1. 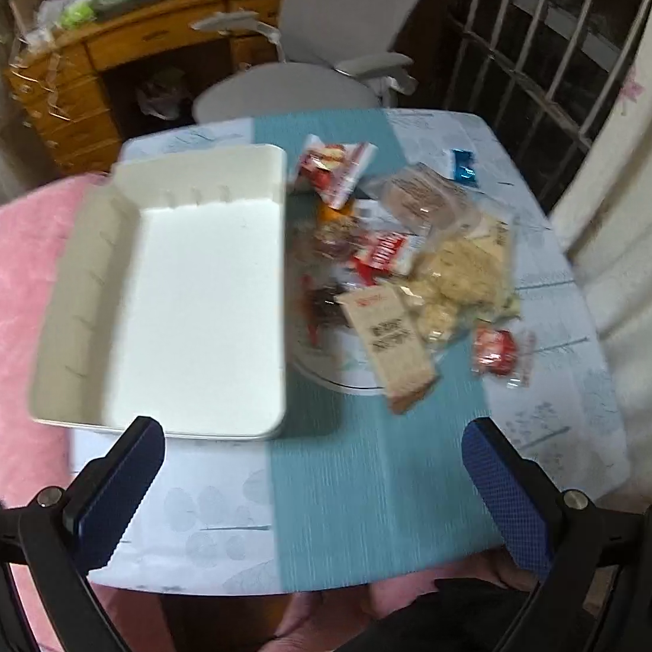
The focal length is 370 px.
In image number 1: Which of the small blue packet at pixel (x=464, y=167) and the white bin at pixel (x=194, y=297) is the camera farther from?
the small blue packet

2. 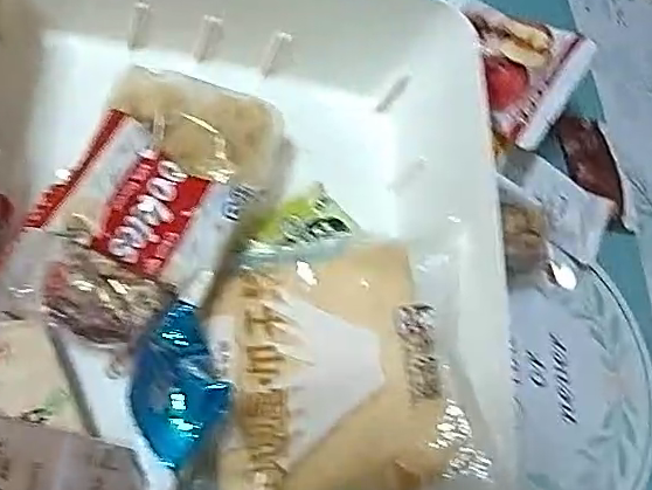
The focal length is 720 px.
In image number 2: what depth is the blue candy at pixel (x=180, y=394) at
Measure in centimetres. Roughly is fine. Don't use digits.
twenty-six centimetres

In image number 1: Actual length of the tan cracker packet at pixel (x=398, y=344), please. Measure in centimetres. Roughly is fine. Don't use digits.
thirteen centimetres

